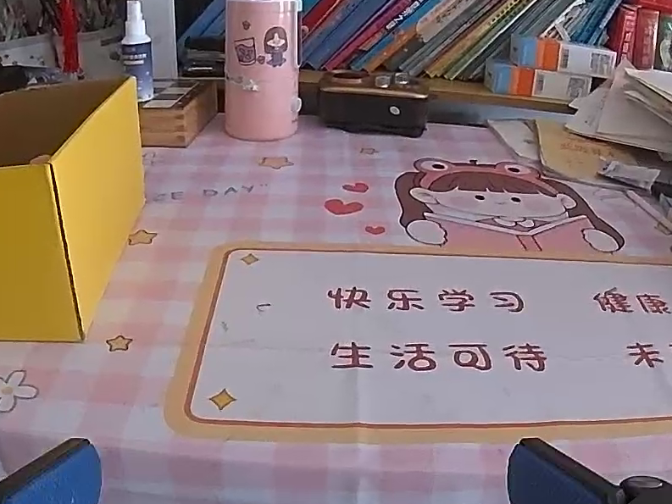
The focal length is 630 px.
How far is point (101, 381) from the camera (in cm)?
35.3
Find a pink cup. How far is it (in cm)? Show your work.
Pixel: (261, 23)
Opposite edges: (225, 68), (298, 68)
Apparent span = 298 - 225 = 73 px
Real span ~ 8.2 cm
Distance from the camera = focal length * real span / apparent span = 630 * 8.2 / 73 = 70.8 cm
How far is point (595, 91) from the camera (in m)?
0.78
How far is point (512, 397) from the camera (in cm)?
34.7
